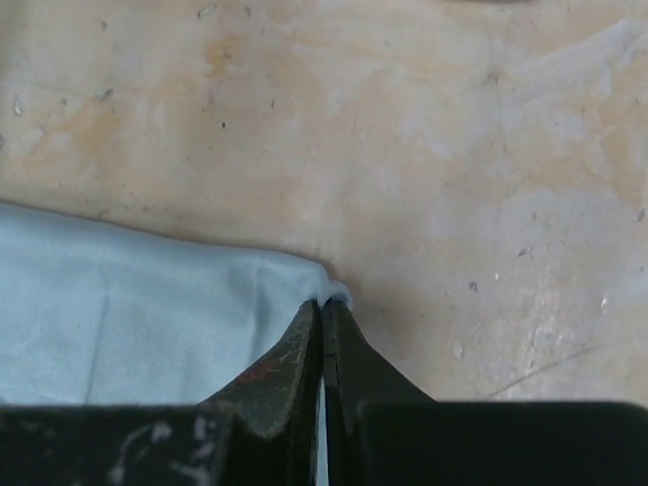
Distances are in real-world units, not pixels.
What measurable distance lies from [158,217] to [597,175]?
0.434 feet

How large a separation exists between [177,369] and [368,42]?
115 mm

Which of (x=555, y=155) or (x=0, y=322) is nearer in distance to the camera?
(x=555, y=155)

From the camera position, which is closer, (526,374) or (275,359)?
(275,359)

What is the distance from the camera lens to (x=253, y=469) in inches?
1.65

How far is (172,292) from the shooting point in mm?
155

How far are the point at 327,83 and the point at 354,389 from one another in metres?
0.101

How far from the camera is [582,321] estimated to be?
0.141 meters

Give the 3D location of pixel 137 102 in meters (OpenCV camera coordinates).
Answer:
(-0.059, -0.045, 0.163)

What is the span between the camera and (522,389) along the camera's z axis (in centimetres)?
14.4

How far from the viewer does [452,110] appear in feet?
0.483

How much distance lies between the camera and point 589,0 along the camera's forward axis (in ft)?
0.463

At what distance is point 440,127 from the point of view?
0.148 meters

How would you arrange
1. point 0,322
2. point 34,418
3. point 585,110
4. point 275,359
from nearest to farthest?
point 34,418 → point 275,359 → point 585,110 → point 0,322

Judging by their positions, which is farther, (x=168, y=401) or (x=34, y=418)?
(x=168, y=401)

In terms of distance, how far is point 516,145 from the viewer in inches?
5.68

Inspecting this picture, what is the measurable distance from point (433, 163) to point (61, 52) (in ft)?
0.413

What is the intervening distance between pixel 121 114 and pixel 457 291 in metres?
0.119

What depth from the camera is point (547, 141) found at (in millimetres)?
143

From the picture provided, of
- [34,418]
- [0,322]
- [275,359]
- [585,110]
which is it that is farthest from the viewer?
[0,322]

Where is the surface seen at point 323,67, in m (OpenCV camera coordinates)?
(0.000, -0.053, 0.153)

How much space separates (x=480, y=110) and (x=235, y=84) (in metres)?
0.075

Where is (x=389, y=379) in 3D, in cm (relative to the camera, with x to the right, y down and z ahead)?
(1.2, 2.4, 8.9)
